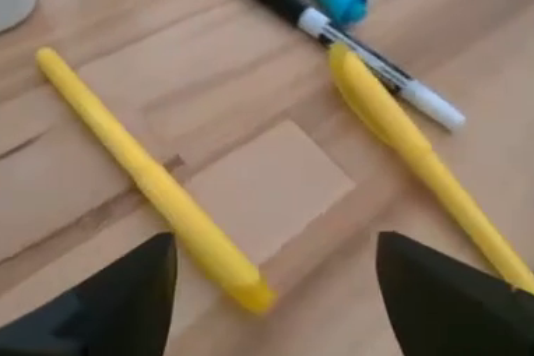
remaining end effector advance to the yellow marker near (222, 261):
2.9 centimetres
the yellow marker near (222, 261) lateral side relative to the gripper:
left
